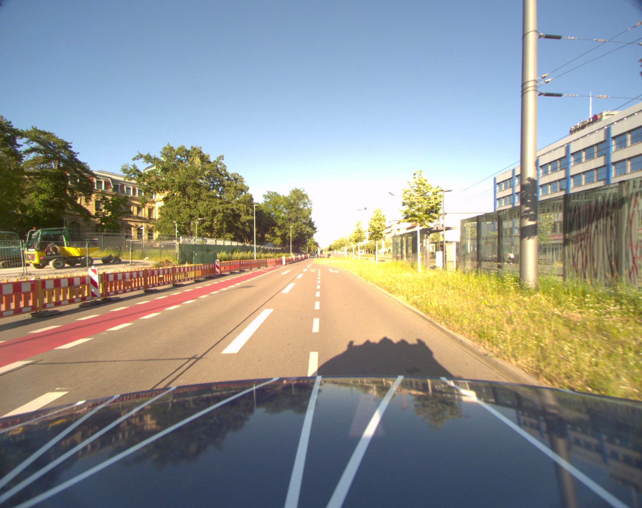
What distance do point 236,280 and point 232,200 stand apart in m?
39.8

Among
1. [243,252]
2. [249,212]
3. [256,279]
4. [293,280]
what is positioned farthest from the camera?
[249,212]

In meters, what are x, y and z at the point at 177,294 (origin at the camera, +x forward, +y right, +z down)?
(11.08, -6.60, 1.87)

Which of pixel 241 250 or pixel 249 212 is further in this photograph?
pixel 249 212

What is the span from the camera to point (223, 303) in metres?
8.66

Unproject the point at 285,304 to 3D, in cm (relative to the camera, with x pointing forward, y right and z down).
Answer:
(812, -119, 168)

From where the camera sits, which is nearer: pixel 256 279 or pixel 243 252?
pixel 256 279

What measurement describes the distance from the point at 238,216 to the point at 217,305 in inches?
2152

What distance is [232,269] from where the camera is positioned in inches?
882

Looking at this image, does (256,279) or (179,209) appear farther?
(179,209)

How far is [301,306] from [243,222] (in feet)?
178

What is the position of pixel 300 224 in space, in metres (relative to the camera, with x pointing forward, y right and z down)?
(74.74, -6.39, -9.05)

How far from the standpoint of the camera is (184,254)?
23.6 m

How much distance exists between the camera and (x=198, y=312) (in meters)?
7.30

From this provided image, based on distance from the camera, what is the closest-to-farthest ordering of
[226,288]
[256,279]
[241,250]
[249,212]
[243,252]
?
[226,288]
[256,279]
[243,252]
[241,250]
[249,212]

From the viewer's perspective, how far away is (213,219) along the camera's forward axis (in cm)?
4935

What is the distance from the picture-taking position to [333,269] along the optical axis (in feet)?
80.4

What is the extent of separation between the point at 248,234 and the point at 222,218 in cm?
1659

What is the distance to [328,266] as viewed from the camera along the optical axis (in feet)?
96.5

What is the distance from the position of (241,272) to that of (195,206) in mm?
29070

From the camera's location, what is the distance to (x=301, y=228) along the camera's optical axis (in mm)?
76826

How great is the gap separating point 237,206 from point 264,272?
29.7 meters

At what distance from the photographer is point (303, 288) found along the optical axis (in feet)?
38.3
